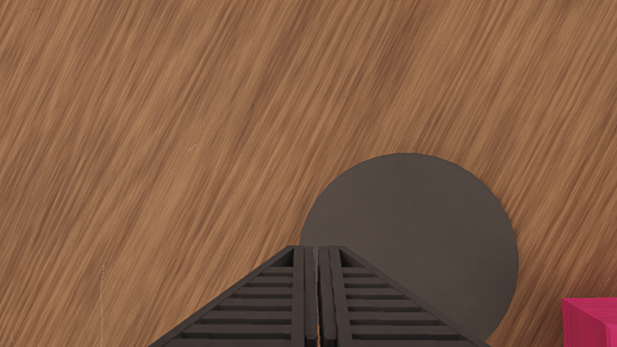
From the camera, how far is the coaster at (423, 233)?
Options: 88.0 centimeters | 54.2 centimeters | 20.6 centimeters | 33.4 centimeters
20.6 centimeters
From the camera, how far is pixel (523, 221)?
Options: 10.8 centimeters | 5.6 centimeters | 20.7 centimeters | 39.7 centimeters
20.7 centimeters
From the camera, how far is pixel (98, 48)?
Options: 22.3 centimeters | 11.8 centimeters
22.3 centimeters
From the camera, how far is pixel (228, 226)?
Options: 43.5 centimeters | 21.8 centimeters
21.8 centimeters
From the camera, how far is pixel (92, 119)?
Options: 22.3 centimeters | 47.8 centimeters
22.3 centimeters
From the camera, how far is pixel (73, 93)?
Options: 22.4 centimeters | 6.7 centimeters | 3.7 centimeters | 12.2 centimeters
22.4 centimeters
